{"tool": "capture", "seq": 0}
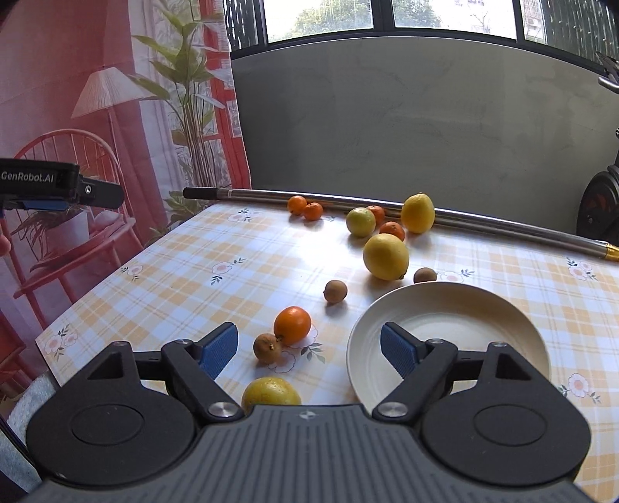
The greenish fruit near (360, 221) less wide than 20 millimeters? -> nope
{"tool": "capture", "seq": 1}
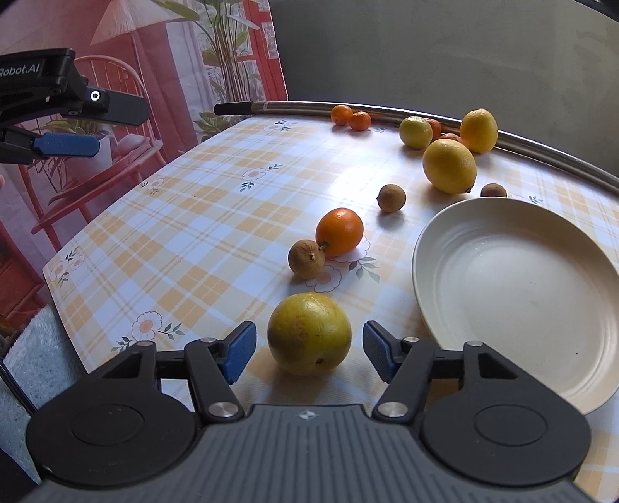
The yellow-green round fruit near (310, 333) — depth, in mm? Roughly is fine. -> 120
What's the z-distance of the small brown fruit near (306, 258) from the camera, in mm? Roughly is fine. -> 204
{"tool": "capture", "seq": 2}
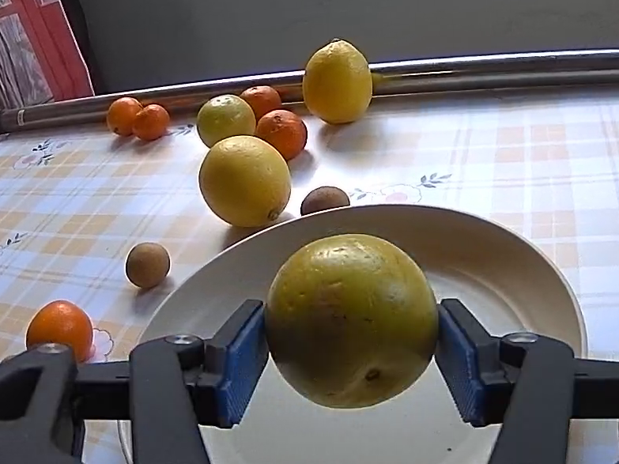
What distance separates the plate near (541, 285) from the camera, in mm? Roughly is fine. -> 246
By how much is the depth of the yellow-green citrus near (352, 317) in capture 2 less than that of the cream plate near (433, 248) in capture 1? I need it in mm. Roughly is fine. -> 84
